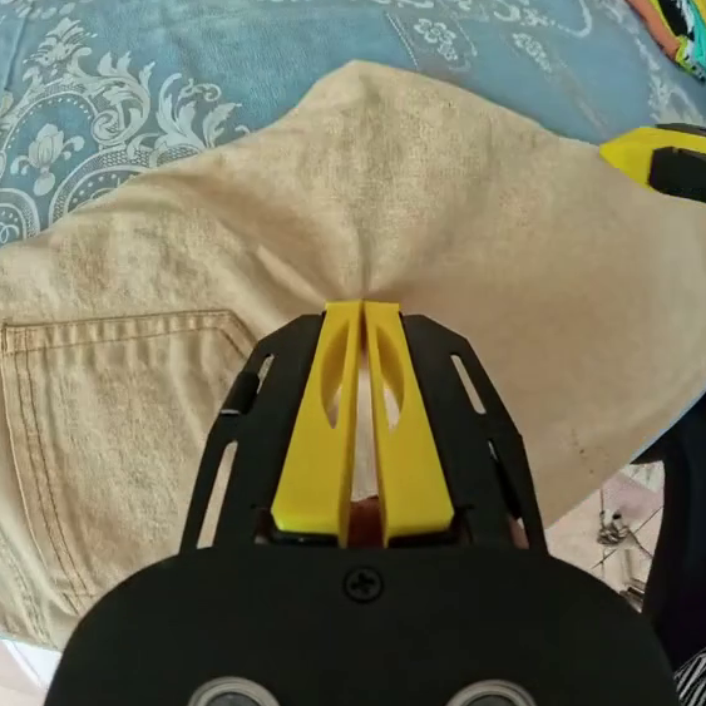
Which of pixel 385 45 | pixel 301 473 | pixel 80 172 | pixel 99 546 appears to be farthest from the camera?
pixel 385 45

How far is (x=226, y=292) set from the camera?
6.92 inches

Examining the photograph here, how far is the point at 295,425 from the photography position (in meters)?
0.082

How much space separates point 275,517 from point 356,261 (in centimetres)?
15.4

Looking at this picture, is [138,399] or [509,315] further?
[509,315]

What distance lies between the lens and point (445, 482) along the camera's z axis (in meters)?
0.071

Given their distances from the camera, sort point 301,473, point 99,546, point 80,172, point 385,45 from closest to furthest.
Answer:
point 301,473, point 99,546, point 80,172, point 385,45

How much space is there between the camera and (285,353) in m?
0.100

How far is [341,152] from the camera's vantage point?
0.634 ft

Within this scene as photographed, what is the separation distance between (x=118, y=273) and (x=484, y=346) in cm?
21.2

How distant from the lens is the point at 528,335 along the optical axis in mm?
213

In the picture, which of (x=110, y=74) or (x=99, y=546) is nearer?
(x=99, y=546)

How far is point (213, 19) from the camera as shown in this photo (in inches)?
7.76

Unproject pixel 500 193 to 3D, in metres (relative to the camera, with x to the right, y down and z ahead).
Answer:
(0.103, -0.109, 0.215)

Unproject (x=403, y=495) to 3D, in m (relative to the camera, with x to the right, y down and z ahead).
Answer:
(0.010, 0.029, 0.069)

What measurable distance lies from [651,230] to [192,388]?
39.6 centimetres

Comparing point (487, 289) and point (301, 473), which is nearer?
point (301, 473)

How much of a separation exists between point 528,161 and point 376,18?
190 millimetres

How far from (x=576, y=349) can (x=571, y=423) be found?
2.05 inches

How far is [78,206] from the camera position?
180mm

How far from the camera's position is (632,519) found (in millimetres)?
966

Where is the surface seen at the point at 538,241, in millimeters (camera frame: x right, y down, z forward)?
(131, -77, 219)

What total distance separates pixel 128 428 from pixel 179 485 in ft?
0.127
